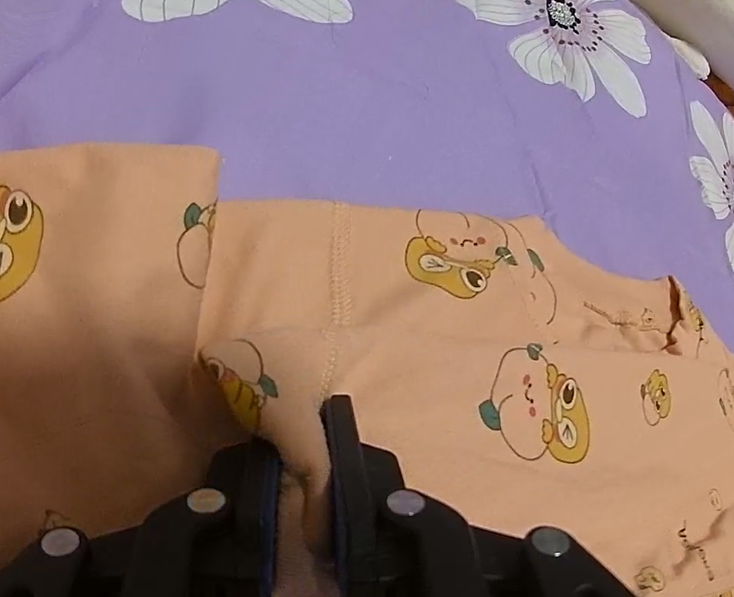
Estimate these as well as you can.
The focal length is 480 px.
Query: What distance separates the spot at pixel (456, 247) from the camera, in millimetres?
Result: The depth is 172 millimetres.
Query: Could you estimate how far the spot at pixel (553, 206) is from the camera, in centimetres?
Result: Roughly 23.1 centimetres from the viewpoint.
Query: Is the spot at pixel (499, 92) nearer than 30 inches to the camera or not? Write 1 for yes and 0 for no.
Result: 1
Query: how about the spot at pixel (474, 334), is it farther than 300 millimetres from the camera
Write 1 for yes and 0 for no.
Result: 0
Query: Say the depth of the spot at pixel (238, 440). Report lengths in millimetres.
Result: Maybe 96 millimetres.
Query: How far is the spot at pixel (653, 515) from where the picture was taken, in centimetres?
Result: 15.1 centimetres.
